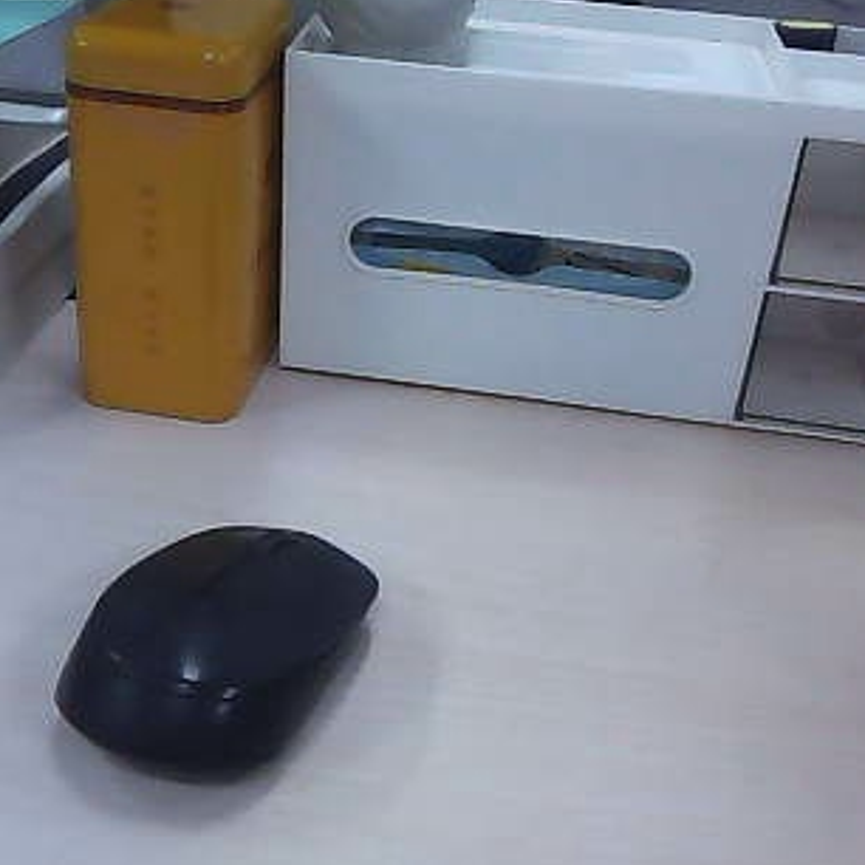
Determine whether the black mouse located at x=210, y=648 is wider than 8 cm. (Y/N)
N.
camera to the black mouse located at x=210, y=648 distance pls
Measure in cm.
30.6
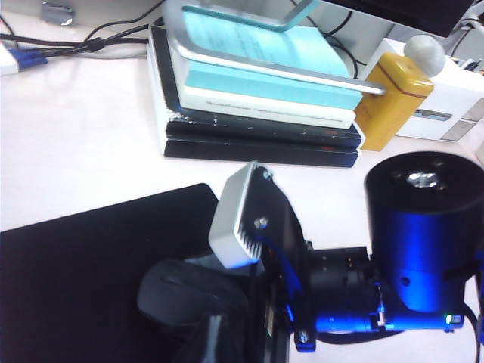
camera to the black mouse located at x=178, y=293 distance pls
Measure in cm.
26.9
